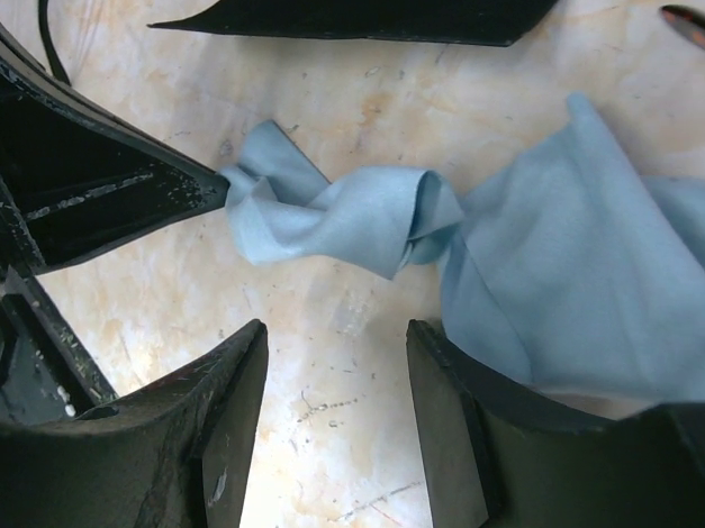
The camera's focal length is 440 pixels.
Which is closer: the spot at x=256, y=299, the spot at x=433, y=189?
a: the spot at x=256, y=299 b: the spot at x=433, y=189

b

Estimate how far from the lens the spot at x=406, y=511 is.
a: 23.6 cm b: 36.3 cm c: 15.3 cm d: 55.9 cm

c

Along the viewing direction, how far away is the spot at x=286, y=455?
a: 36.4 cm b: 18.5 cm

b

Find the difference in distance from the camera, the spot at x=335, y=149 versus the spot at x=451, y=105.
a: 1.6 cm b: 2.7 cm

b

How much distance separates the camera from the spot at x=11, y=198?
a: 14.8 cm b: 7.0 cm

a

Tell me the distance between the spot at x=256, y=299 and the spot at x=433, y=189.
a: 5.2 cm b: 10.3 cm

b

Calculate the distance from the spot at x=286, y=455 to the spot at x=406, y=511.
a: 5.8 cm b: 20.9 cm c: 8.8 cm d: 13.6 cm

a

